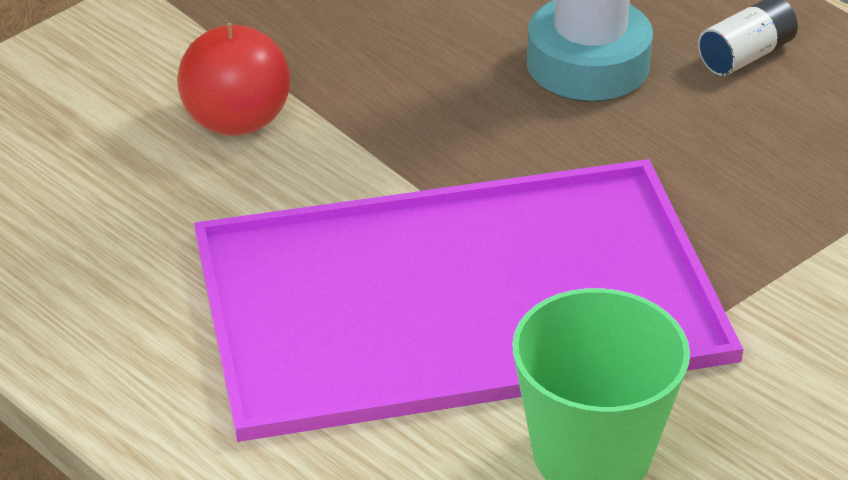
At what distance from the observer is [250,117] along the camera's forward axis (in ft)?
3.884

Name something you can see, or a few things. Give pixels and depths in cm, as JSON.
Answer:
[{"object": "tray", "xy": [434, 291], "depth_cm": 110.0}, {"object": "battery", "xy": [747, 36], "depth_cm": 124.9}]

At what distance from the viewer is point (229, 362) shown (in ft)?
3.432

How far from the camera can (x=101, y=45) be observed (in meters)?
1.290

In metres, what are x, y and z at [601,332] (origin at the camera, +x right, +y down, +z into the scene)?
(0.093, 0.048, 1.003)

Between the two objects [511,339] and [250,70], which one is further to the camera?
[250,70]

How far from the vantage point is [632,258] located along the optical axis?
1.122 meters

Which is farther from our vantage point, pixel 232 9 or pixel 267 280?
pixel 232 9

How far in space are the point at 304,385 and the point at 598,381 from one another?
0.159 meters

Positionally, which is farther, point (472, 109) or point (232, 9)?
point (232, 9)

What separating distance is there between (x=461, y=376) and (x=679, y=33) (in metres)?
0.365

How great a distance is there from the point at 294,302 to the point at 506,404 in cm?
14.1

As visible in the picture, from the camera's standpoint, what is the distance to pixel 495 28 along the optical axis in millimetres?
1306

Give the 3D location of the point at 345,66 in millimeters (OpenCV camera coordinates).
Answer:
(-52, -115, 1272)

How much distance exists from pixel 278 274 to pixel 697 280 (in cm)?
24.1

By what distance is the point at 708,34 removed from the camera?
1.254 metres

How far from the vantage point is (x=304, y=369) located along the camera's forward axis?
1.052 metres

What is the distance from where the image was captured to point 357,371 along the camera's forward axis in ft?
3.449
